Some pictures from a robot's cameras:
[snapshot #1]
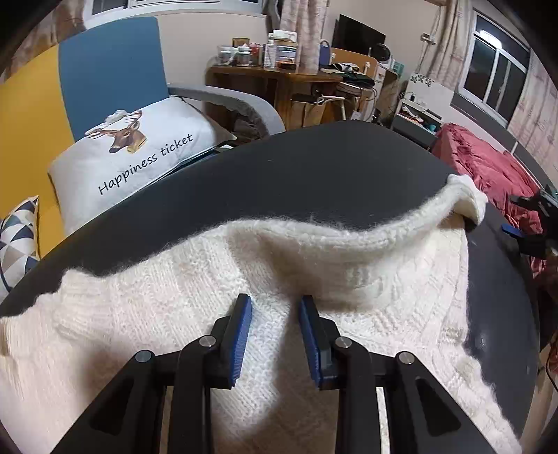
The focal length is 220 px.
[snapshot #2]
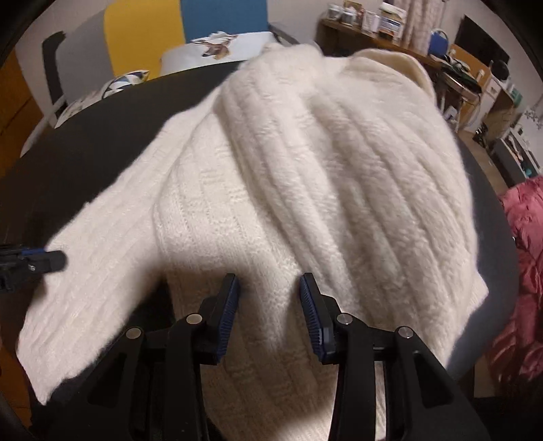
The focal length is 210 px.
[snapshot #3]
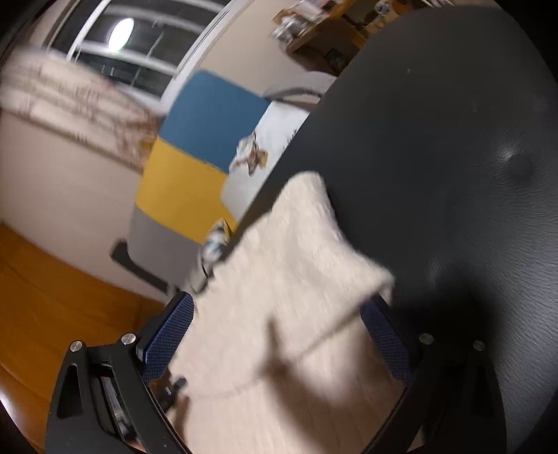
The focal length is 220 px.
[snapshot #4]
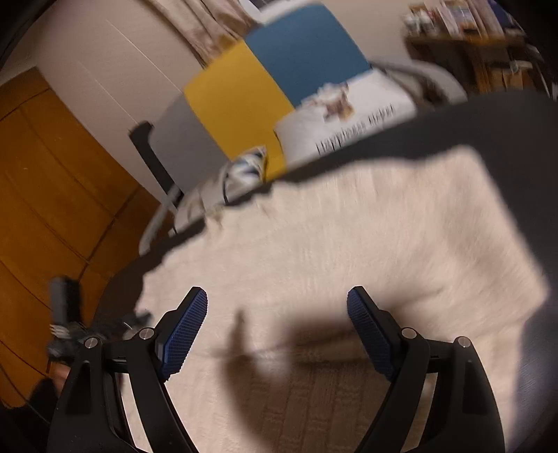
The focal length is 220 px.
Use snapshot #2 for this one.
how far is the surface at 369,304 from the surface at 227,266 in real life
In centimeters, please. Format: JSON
{"result_cm": 8.4}
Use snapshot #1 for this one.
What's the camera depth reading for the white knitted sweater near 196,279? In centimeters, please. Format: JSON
{"result_cm": 12.0}
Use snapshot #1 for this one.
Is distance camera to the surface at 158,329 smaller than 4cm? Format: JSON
{"result": false}
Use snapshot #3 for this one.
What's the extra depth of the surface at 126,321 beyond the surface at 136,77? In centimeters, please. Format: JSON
{"result_cm": 37.4}
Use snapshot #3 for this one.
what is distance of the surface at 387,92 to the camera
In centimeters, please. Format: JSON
{"result_cm": 17.0}
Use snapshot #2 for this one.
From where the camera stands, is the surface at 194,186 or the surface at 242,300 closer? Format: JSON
{"result": "surface at 242,300"}
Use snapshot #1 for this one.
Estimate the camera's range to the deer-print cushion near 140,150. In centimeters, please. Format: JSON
{"result_cm": 41.7}
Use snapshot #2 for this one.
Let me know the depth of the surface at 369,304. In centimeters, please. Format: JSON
{"result_cm": 9.9}
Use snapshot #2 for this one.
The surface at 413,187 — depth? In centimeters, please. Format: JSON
{"result_cm": 8.9}
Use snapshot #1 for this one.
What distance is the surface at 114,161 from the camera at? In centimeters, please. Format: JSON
{"result_cm": 38.1}
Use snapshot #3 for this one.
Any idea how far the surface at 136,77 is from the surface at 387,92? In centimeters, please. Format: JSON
{"result_cm": 142.8}
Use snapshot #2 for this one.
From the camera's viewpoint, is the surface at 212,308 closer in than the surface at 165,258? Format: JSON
{"result": true}
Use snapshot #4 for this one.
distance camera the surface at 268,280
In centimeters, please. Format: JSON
{"result_cm": 18.5}
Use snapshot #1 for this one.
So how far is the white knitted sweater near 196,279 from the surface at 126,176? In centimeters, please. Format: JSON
{"result_cm": 45.7}
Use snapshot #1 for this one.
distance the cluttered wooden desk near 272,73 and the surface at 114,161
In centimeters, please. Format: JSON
{"result_cm": 69.3}
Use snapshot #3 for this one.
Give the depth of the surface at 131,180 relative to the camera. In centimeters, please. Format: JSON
{"result_cm": 106.4}
